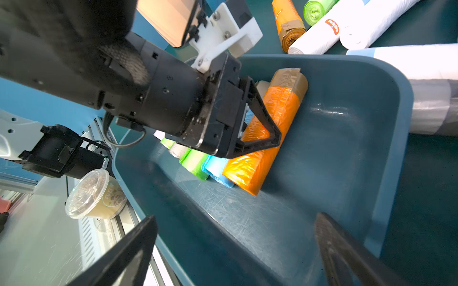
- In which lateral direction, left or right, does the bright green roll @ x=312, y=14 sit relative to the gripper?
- Right, no doubt.
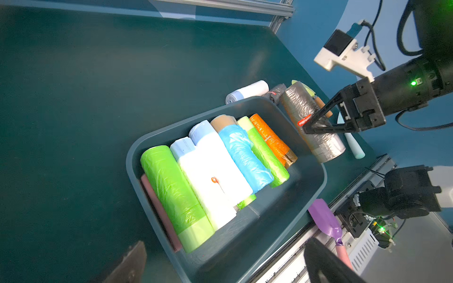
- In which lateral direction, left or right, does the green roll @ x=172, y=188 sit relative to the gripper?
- Left, no doubt.
